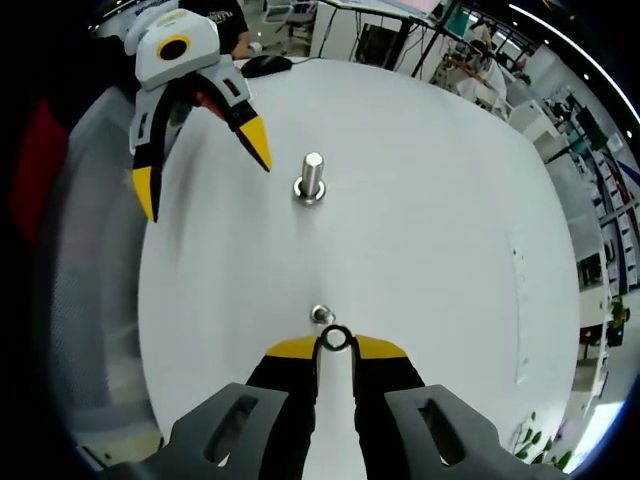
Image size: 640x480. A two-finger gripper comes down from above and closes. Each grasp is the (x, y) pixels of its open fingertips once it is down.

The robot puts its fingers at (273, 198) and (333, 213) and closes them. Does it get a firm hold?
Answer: No

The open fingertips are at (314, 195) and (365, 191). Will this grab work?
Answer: No

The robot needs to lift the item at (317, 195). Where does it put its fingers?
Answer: [[284, 176], [336, 175]]

